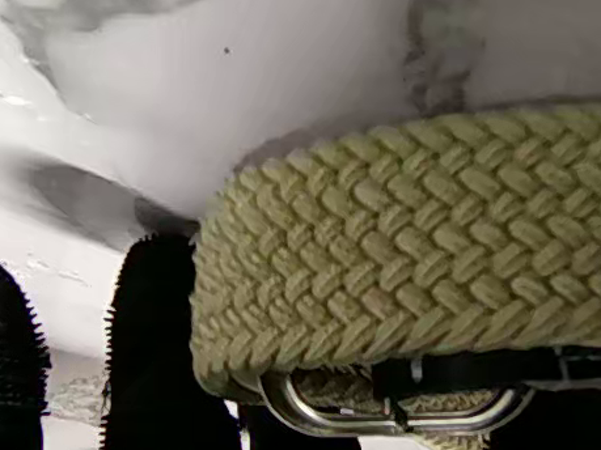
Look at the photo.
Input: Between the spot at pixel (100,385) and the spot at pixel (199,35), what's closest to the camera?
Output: spot at pixel (199,35)
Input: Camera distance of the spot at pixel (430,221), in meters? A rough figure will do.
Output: 0.09
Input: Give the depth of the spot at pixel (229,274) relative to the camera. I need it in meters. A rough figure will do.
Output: 0.10
